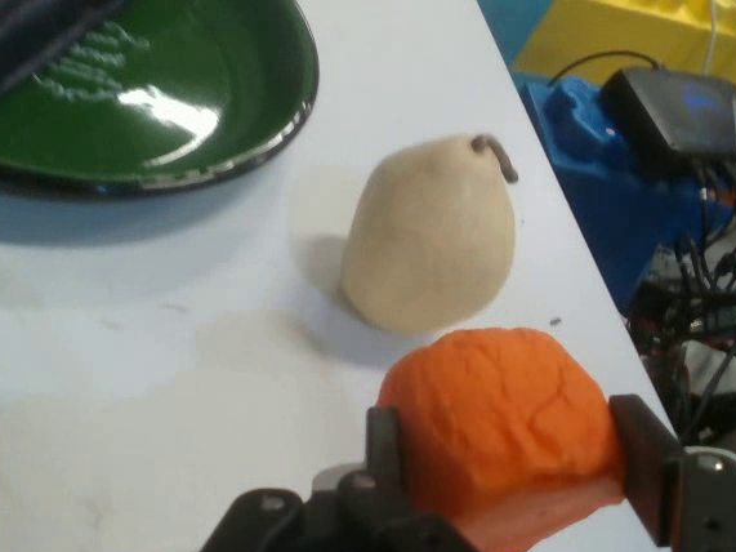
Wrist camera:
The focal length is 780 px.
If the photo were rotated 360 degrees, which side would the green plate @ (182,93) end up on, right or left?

left

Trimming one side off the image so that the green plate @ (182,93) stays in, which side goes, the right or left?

right

